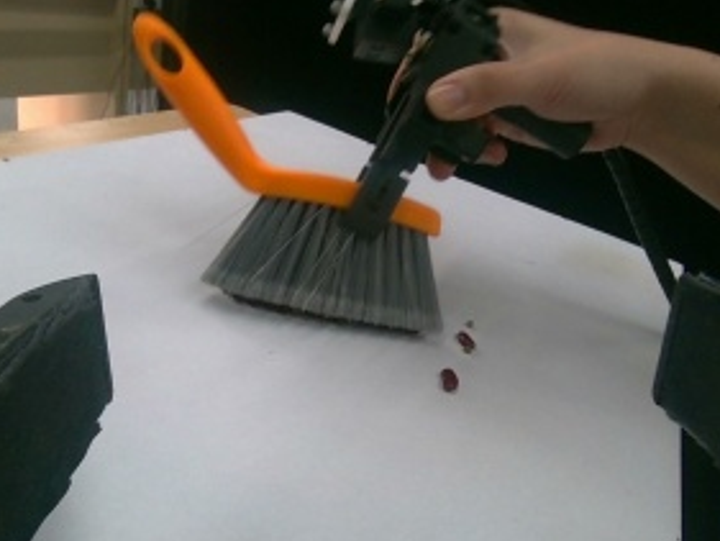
which farther the spot at pixel x=418, y=429 vs the spot at pixel x=490, y=139:
spot at pixel x=490, y=139
camera depth of the spot at pixel x=575, y=98 (millimetres):
308
camera-to-spot at pixel x=577, y=401 distance (millimetres):
334
the spot at pixel x=21, y=191/the spot at pixel x=254, y=191 farther from lens:
spot at pixel x=21, y=191
the spot at pixel x=662, y=432 range from camera (millimetres):
326
